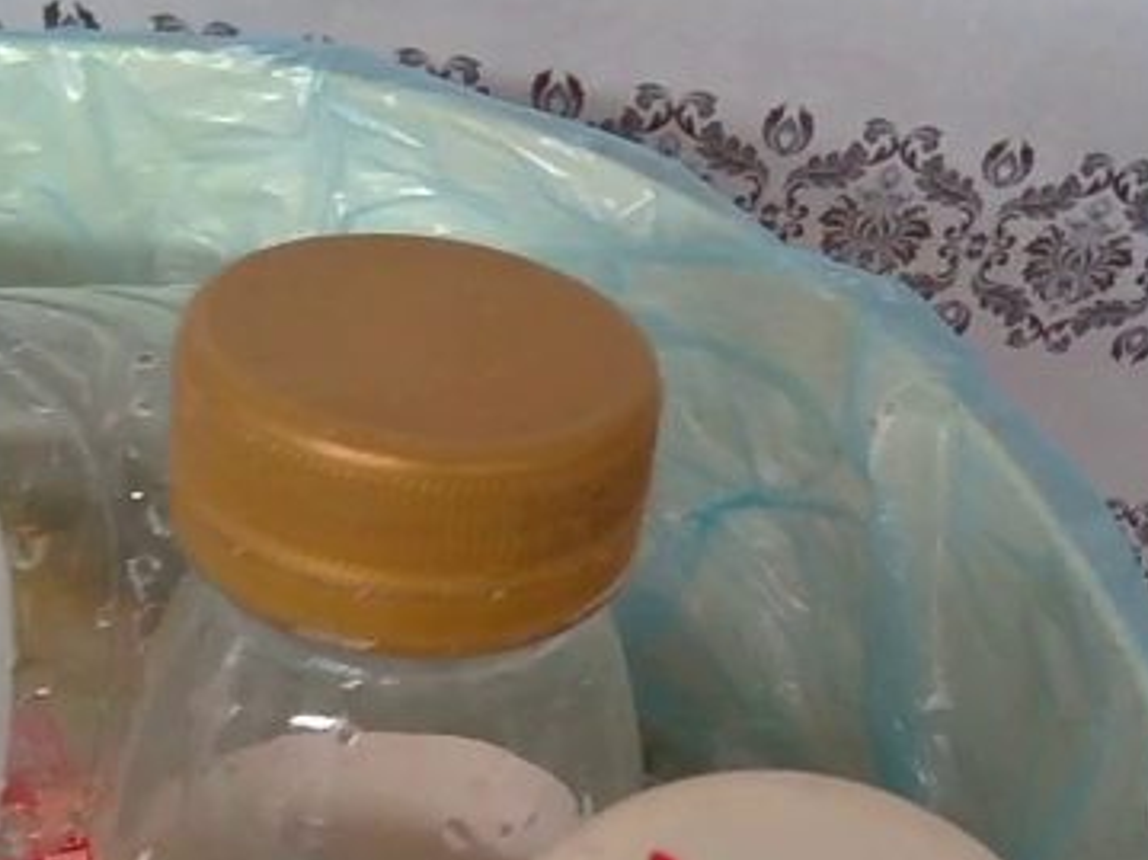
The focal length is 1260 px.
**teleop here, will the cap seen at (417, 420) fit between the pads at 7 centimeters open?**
Yes

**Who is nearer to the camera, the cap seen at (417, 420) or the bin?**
The cap

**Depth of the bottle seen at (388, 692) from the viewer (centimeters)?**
10.2 centimeters

